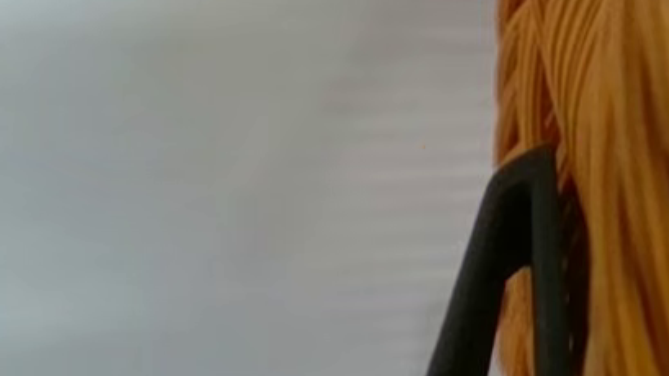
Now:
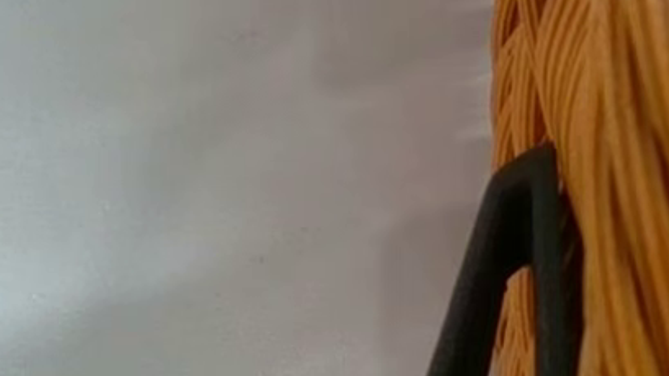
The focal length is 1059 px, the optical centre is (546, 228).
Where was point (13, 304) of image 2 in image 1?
[174, 195]
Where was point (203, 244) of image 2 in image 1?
[313, 177]
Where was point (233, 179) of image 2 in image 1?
[343, 131]
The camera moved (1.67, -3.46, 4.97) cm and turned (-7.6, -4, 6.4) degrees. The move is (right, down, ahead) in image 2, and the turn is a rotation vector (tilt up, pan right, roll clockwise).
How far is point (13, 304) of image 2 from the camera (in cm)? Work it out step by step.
In image 1: (174, 195)
Lens distortion: small
With the camera's turn undone = (174, 195) rotated by (7.6, 4, -6.4) degrees = (243, 93)
Shift in x = 243 − 13 = 230 px
Pixels from centre = 243 − 546 = -303 px
Depth = (focal length × move right − pixels from centre × move ahead) ÷ shift = (1059 × 1.67 − (-303) × 4.97) ÷ 230 = (1768.53 − (-1505.91)) ÷ 230 = 3274.44 ÷ 230 = 14.2 cm
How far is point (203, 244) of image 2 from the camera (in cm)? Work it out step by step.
In image 1: (313, 177)
Lens distortion: small
With the camera's turn undone = (313, 177) rotated by (7.6, 4, -6.4) degrees = (375, 59)
Shift in y = 59 − 244 = -185 px
Pixels from centre = 59 − 228 = -169 px
Depth = (focal length × move down − pixels from centre × move ahead) ÷ shift = (1059 × (-3.46) − (-169) × 4.97) ÷ (-185) = (-3664.14 − (-839.93)) ÷ (-185) = -2824.21 ÷ (-185) = 15.3 cm
